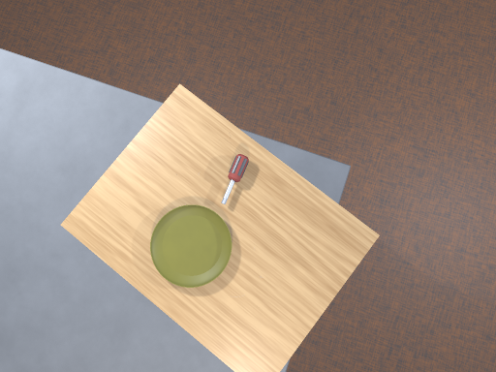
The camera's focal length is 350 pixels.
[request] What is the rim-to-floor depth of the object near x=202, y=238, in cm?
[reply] Approximately 1.1 cm
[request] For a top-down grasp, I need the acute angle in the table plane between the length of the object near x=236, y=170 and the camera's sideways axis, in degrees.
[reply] Approximately 67°
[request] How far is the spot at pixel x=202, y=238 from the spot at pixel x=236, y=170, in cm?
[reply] Approximately 12.6 cm
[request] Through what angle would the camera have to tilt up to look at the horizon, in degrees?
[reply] Approximately 82°
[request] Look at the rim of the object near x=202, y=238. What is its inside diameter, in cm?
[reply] Approximately 13.1 cm
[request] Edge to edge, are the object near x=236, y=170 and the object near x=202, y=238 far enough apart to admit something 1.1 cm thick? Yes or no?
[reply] Yes
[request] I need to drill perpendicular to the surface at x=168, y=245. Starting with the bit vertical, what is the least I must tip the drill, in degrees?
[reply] Approximately 0°
